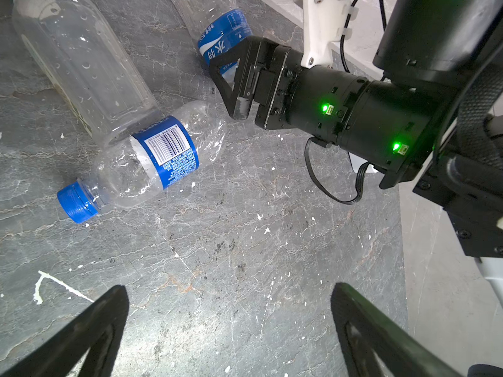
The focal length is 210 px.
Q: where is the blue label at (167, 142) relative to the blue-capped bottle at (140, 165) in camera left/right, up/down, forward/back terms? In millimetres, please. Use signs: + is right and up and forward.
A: [+19, +20, +11]
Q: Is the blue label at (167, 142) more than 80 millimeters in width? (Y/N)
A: N
